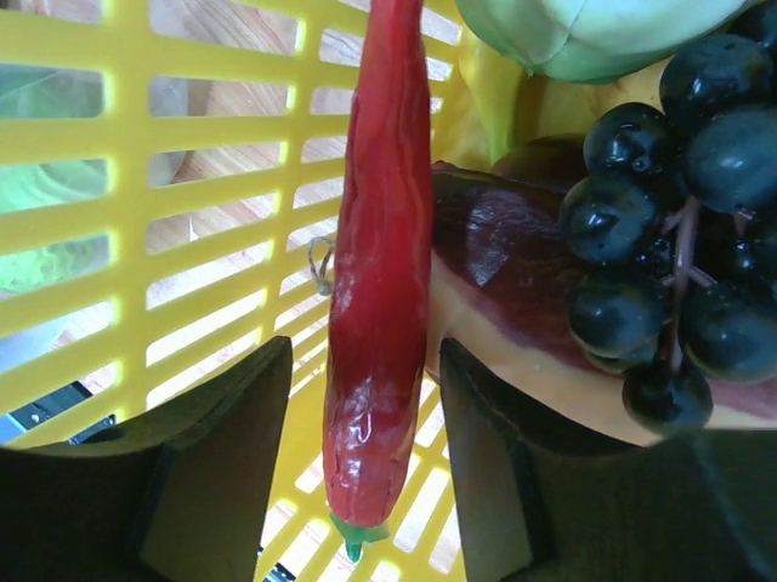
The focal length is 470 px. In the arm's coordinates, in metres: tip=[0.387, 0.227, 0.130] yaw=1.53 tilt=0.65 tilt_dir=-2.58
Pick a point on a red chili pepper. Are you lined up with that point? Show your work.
Red chili pepper: pixel (379, 279)
Going straight down, the gripper lands at: (364, 349)
Offset right in the picture ≈ 0.014 m
Offset up in the picture ≈ 0.032 m
Picture right, in the arm's axes = (cos(yaw), sin(yaw)) = (cos(1.53), sin(1.53)) = (0.041, 0.999)
Picture up, in the arm's axes = (-sin(yaw), cos(yaw)) = (-0.999, 0.041)
Move = offset right × picture right + offset up × picture up = 0.014 × (0.041, 0.999) + 0.032 × (-0.999, 0.041) = (-0.031, 0.015) m
New position = tip + move = (0.387, 0.227) + (-0.031, 0.015) = (0.356, 0.242) m
Distance to move = √((-0.031)² + 0.015²) = 0.034 m
Lined up (within 0.02 m)? 0.034 ≥ 0.02, so no
